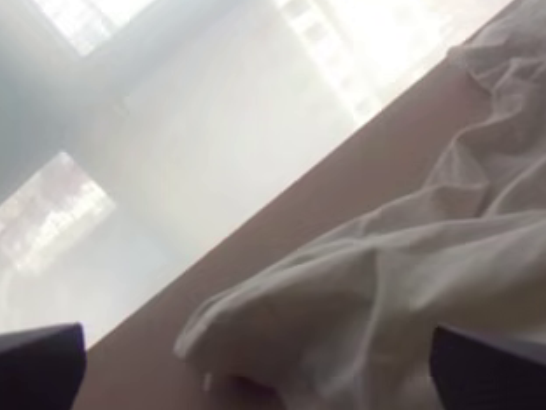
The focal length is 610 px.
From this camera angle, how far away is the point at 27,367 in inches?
3.34

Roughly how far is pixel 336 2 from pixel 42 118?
0.364 meters

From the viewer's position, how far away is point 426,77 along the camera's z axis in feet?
1.918

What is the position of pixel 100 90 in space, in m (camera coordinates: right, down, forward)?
(-0.191, -0.127, 0.644)

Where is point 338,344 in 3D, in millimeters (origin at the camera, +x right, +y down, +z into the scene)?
(42, 89, 378)

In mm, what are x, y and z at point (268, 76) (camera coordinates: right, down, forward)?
(-5, -150, 693)

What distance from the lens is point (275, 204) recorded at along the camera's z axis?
0.592 metres

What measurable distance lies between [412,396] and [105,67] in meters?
0.488

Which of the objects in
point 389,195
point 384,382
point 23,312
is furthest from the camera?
point 23,312

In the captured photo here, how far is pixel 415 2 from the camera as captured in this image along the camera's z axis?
70.8 cm

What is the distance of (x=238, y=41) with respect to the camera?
2.190 feet

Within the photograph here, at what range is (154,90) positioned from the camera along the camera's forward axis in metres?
0.662

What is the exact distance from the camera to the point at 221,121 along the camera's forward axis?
27.48 inches

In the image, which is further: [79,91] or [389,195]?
[79,91]

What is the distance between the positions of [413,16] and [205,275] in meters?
0.411

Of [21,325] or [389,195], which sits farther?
[21,325]

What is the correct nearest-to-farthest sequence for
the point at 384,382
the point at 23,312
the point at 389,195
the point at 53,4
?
1. the point at 384,382
2. the point at 389,195
3. the point at 53,4
4. the point at 23,312

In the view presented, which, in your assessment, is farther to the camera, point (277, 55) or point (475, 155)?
point (277, 55)

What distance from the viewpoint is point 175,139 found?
0.692 meters

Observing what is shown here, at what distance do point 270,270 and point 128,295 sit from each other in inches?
12.70

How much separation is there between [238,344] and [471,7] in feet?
1.800

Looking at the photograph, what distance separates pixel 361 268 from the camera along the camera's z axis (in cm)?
37.0

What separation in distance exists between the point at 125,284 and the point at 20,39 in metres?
0.327
